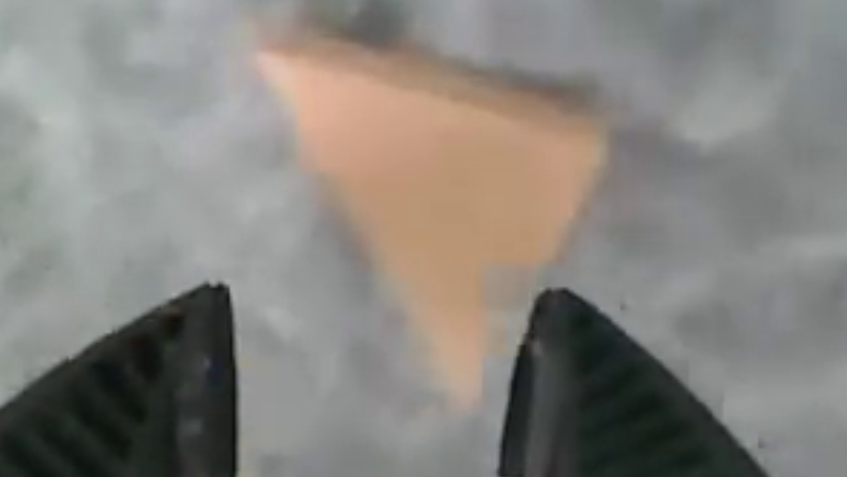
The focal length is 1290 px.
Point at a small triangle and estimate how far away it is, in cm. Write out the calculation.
Position in the image: (443, 173)
Endpoints: (357, 230), (561, 102)
Span in pixels = sqrt((561 - 357)**2 + (230 - 102)**2) = 241 px
Real span ~ 2.5 cm
Depth = focal length * real span / span in pixels = 1290 * 2.5 / 241 = 13.4 cm
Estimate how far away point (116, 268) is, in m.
0.139
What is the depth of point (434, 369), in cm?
14.4
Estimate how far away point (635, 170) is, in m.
0.132
